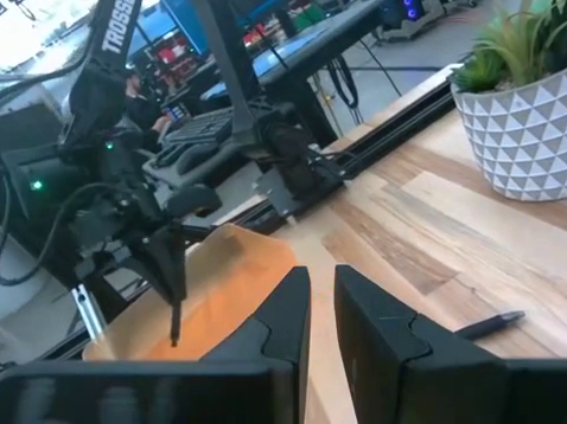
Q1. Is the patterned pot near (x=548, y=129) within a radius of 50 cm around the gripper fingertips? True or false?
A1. true

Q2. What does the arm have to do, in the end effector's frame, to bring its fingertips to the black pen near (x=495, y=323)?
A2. right 15.3 cm, down 13.0 cm and forward 15.2 cm

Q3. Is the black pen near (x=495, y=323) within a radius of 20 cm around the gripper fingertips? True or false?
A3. false

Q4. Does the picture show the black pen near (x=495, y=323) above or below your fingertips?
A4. below

